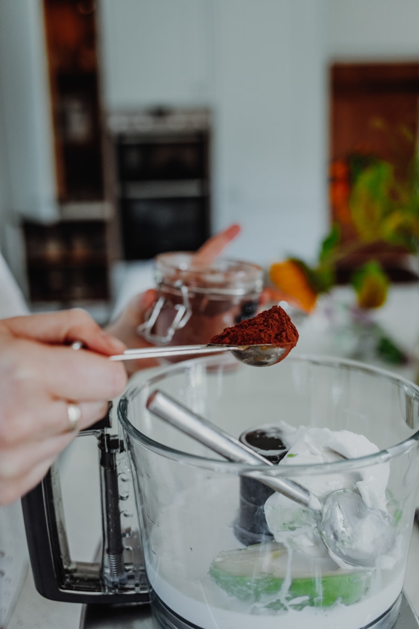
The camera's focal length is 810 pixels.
Query: Estimate the distance between the camera and the spoon handle seen at 226,446.
(A) 33.4 centimetres (B) 47.2 centimetres (C) 23.6 centimetres
Result: B
Query: How far is the spoon handle seen at 226,446 to the glass jar seen at 200,298?
(A) 34.6 centimetres (B) 20.1 centimetres
Result: B
Query: I'd like to know which is nearer the camera: the metal spoon seen at 329,510 or the surface at 232,406.
(A) the surface at 232,406 (B) the metal spoon seen at 329,510
Result: B
Query: Determine whether the glass jar seen at 200,298 is positioned farther from the camera than the green avocado piece seen at 271,575.
(A) No (B) Yes
Result: B
Query: how far between the metal spoon seen at 329,510 and the green avocado piece seen at 271,575
(A) 4.7 centimetres (B) 2.8 centimetres (C) 8.0 centimetres
Result: A
Query: Camera-to-surface at 163,282 range?
(A) 125.4 centimetres (B) 67.1 centimetres
Result: B
Query: Where along the depth axis is the surface at 416,193, counting from the camera?
(A) 134.2 centimetres (B) 87.5 centimetres (C) 37.2 centimetres (D) 57.0 centimetres
Result: B
Query: Estimate the camera's range to the surface at 14,412.
(A) 38.7 centimetres (B) 9.7 centimetres (C) 15.4 centimetres (D) 24.4 centimetres
Result: A
